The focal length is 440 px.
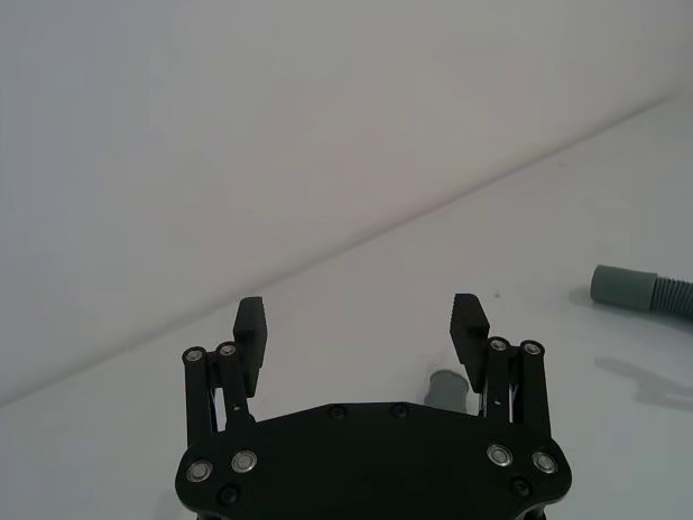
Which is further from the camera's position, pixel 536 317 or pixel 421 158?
pixel 421 158

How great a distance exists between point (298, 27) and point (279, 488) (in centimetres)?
34.6

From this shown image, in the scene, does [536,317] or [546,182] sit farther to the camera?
[546,182]

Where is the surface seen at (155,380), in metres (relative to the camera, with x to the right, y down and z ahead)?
(-0.146, 0.092, 0.334)

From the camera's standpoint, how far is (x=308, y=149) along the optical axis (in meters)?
0.401

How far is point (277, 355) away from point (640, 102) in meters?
0.654

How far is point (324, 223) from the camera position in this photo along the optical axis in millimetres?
449

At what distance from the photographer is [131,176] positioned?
1.062 ft

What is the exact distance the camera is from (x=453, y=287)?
39.3cm

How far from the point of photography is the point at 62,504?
255 mm

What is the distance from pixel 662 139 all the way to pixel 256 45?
1.885 ft

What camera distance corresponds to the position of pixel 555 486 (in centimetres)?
9.0

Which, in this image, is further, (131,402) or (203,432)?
(131,402)

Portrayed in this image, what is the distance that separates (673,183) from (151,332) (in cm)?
57.9

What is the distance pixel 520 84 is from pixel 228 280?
400mm

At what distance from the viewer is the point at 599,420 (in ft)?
0.872

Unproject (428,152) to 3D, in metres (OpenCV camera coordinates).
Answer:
(0.091, -0.119, 0.491)

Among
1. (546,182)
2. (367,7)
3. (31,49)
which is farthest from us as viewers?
(546,182)

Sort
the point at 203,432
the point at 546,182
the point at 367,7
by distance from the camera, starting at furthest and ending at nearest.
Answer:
1. the point at 546,182
2. the point at 367,7
3. the point at 203,432

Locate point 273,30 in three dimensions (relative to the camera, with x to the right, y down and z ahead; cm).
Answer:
(-5.6, -17.6, 33.6)

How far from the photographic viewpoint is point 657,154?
1.879 feet

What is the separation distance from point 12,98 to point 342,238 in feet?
0.973

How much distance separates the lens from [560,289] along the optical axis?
37.5cm
